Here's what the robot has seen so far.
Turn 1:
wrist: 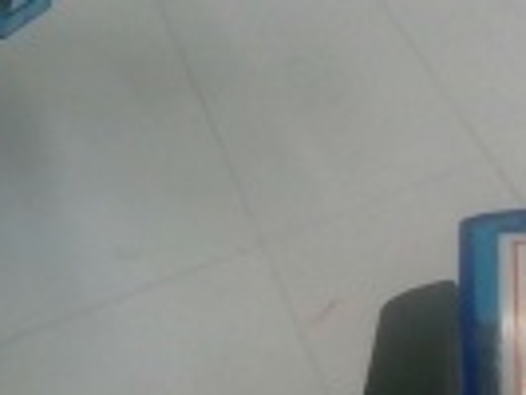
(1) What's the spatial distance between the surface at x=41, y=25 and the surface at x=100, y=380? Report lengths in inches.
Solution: 8.4
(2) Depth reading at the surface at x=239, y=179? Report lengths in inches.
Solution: 13.8
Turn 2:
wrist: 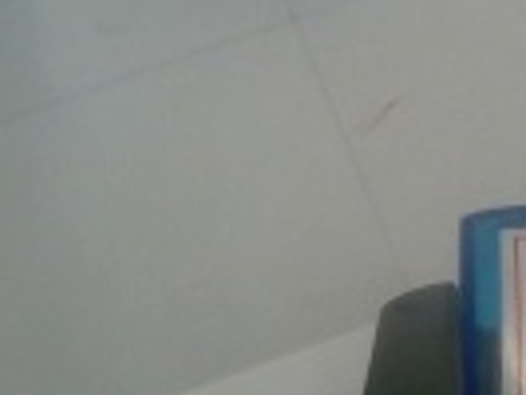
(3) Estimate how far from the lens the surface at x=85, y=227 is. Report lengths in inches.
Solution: 8.7
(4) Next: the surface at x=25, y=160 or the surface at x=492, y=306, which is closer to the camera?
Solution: surface at x=492, y=306
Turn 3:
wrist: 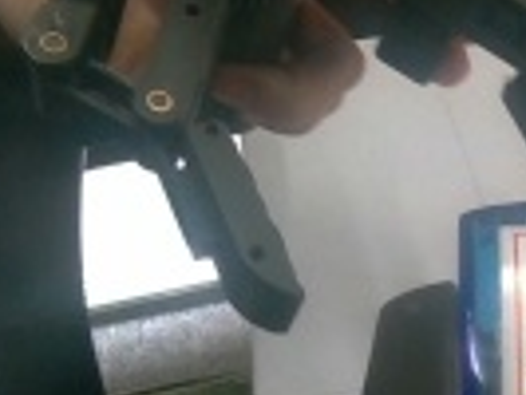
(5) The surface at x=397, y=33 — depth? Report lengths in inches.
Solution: 9.4
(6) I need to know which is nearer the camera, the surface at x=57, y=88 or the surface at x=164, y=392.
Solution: surface at x=57, y=88
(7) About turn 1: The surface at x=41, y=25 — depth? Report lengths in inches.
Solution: 17.8
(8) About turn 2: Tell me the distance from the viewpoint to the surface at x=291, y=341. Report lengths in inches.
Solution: 7.5
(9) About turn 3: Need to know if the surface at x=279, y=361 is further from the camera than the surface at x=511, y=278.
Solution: yes
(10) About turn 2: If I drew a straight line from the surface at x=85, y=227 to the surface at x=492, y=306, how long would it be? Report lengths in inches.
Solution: 5.8
